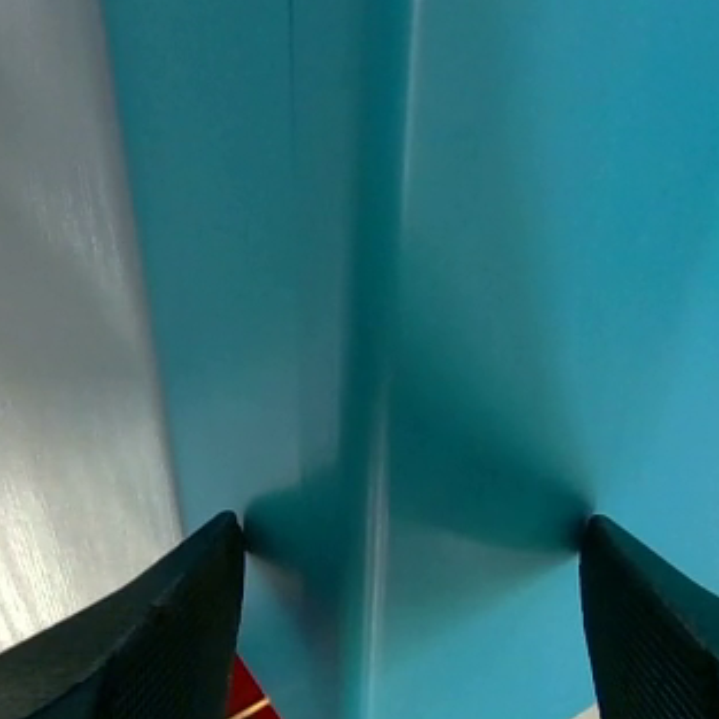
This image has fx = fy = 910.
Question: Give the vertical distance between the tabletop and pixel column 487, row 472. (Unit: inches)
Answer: about 2.5 inches

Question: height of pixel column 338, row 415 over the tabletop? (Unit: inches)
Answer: about 2.3 inches

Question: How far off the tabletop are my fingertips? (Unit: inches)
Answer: about 1.9 inches

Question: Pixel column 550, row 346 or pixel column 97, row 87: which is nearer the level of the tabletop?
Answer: pixel column 97, row 87

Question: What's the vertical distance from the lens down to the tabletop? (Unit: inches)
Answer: about 4.9 inches

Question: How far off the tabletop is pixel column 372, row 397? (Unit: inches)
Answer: about 2.5 inches

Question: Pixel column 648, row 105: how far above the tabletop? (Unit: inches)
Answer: about 2.5 inches

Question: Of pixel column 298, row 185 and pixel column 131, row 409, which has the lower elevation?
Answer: pixel column 131, row 409

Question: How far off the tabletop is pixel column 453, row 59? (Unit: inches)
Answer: about 2.4 inches

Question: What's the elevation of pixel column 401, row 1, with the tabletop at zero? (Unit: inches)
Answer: about 2.4 inches

